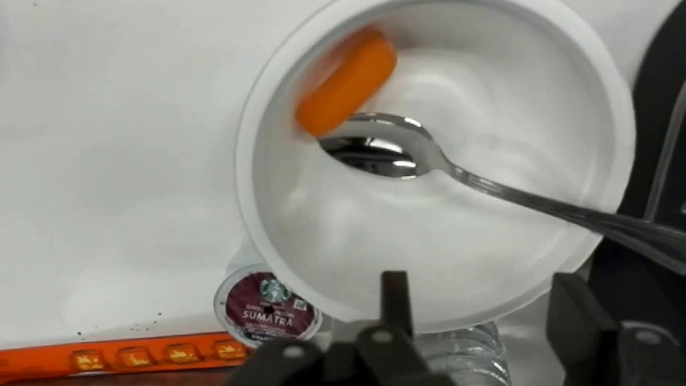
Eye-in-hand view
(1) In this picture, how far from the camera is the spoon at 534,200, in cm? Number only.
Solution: 26.2
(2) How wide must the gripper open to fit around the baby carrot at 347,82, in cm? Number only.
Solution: 1.8
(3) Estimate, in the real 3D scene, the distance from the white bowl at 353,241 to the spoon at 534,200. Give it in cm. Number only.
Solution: 9.0
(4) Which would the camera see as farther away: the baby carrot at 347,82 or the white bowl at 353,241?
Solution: white bowl
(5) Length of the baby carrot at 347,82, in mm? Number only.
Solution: 51
